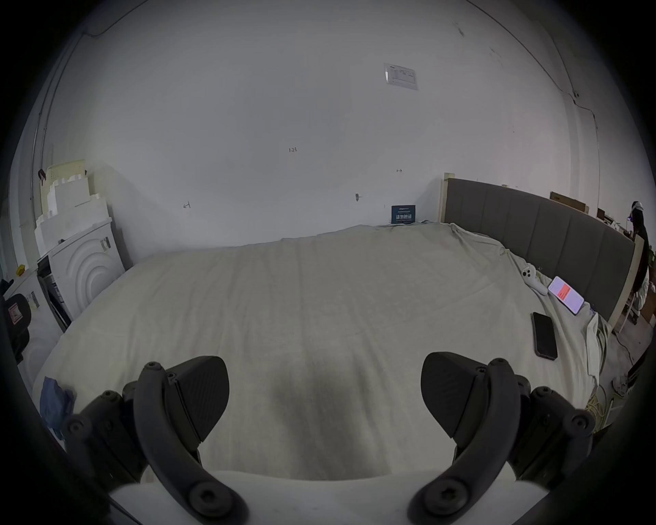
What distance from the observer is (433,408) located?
0.067 metres

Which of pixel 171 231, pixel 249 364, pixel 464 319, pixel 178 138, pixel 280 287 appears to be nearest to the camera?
pixel 249 364

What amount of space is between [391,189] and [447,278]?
0.717m

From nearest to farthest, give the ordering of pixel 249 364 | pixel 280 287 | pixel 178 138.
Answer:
pixel 249 364 < pixel 280 287 < pixel 178 138

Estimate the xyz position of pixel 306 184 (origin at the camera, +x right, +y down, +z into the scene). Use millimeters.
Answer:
(-115, -416, 968)

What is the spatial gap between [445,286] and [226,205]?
3.476 ft

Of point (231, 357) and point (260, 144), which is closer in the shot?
point (231, 357)

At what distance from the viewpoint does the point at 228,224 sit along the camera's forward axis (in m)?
0.970

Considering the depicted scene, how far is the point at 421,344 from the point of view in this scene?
0.340m

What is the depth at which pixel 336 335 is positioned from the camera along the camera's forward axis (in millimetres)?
385

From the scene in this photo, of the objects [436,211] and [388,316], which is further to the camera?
[436,211]

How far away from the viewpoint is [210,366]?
0.075m

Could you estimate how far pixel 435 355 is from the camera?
8.2 centimetres

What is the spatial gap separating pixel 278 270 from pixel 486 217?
3.231 feet

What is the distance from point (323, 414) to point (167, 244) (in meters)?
1.248

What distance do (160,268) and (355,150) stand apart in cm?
117.6

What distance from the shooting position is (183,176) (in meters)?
0.806

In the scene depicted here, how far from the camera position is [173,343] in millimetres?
339

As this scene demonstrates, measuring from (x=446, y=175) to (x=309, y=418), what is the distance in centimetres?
133.9

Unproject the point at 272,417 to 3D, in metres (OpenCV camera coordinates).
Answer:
(-0.085, 0.235, 0.229)

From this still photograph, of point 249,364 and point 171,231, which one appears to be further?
point 171,231

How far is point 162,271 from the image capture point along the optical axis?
687 mm

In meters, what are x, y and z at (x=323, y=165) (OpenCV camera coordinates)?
(-0.028, -0.513, 0.942)
